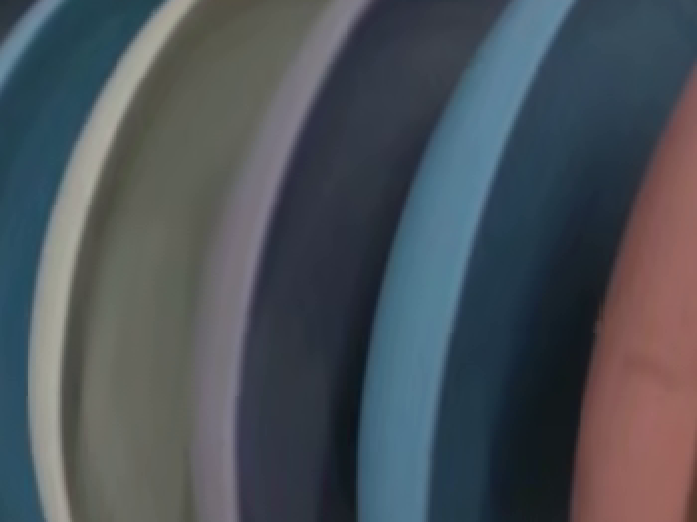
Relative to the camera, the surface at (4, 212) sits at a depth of 252 mm.
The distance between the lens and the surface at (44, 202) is 259 mm.
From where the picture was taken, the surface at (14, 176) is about 254 mm away.
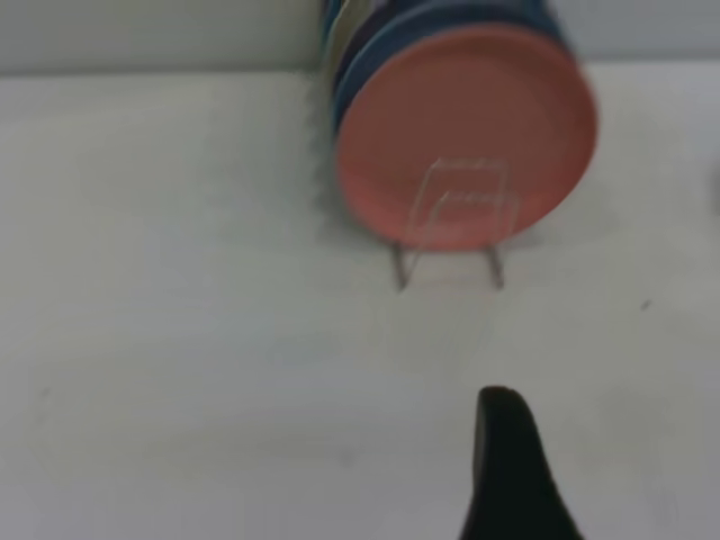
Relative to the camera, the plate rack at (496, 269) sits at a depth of 589 mm.
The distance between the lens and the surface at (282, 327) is 536 mm.
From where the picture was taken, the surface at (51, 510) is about 441 mm away.
